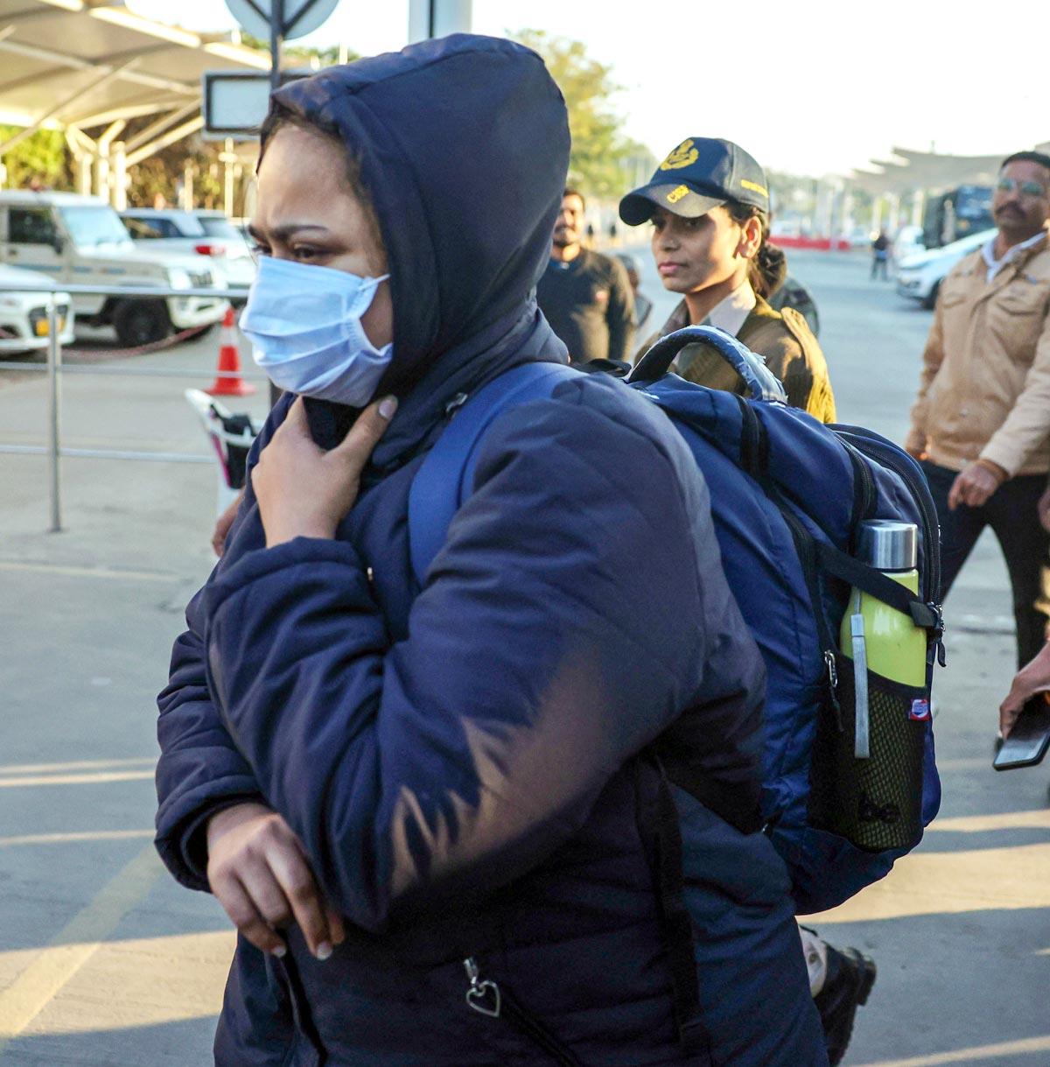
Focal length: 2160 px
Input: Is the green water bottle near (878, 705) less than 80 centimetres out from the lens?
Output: no
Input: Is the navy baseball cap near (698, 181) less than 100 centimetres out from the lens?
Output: no
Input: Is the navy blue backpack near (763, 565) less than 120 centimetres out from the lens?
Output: no
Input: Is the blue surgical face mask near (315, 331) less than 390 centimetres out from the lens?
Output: yes
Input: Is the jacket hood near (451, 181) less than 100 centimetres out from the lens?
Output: no
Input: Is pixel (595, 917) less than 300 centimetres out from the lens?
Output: yes
